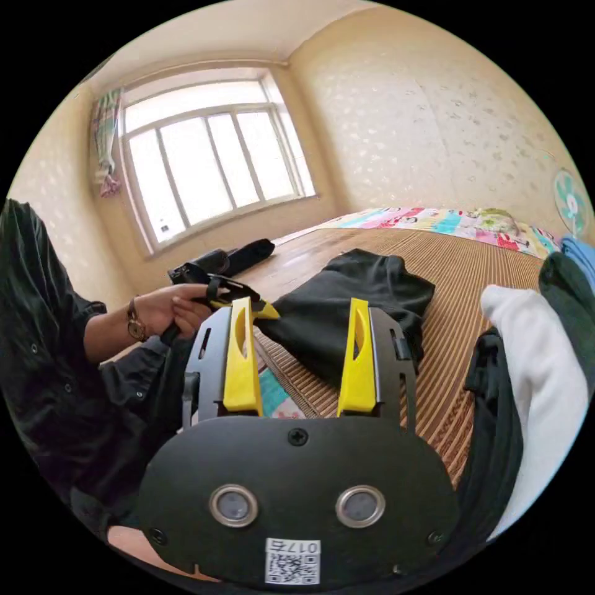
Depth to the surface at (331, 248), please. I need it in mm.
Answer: 765 millimetres.
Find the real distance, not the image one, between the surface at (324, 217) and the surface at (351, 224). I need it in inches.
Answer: 35 inches.
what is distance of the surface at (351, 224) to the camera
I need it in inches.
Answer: 45 inches.
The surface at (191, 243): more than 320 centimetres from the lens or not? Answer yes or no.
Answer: No.
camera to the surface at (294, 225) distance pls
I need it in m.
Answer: 1.76 metres.
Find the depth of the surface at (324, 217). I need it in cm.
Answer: 189 centimetres.
